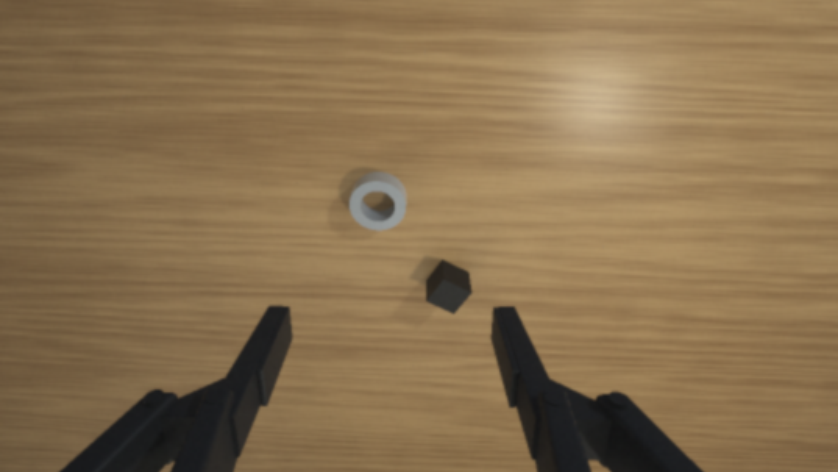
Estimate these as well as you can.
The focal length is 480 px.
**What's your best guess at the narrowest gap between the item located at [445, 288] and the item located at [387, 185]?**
7 cm

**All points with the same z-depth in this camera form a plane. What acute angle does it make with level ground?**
34°

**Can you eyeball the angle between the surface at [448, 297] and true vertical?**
90°

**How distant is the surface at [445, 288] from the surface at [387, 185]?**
12 cm

